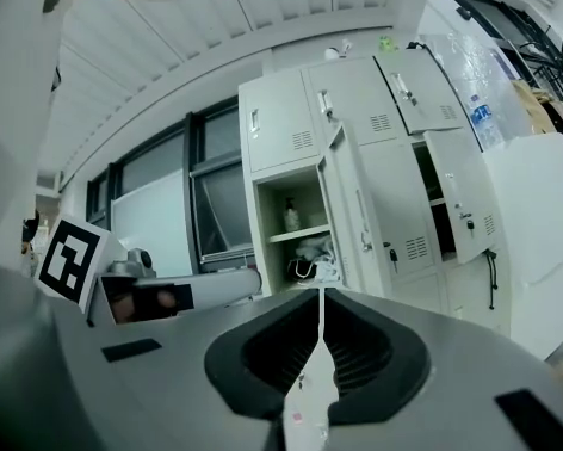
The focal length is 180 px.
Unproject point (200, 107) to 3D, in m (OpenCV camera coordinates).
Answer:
(-0.879, -1.160, 1.602)

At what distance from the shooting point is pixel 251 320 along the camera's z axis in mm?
74

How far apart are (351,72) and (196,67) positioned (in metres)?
1.548

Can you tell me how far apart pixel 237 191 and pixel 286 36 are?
140.3 cm

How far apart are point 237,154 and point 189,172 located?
1.697 feet

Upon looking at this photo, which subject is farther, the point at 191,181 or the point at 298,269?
the point at 191,181

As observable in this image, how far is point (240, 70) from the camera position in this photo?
123.0 centimetres

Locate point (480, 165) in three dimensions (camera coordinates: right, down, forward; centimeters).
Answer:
(68.3, -19.2, 37.0)

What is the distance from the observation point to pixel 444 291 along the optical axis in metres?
0.427

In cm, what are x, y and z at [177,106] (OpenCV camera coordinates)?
(-110.2, -112.7, 151.3)

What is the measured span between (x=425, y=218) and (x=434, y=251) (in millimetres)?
110

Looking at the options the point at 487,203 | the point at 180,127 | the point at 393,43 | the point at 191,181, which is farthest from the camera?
the point at 180,127

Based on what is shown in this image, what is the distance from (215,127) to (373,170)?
71.12 inches

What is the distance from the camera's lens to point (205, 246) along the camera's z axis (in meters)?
1.605

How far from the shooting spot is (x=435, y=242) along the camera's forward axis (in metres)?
0.441

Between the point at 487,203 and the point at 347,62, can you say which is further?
the point at 347,62

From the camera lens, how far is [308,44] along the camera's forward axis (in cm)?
102.7

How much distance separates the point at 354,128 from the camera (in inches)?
20.58

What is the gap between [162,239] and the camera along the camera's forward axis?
180.1 cm

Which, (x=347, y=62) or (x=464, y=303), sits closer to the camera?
(x=464, y=303)

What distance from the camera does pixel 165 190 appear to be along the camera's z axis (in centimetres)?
179.9

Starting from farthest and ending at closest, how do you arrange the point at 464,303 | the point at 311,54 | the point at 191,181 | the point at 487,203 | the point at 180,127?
1. the point at 180,127
2. the point at 191,181
3. the point at 311,54
4. the point at 464,303
5. the point at 487,203

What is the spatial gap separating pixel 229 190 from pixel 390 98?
1.441 metres
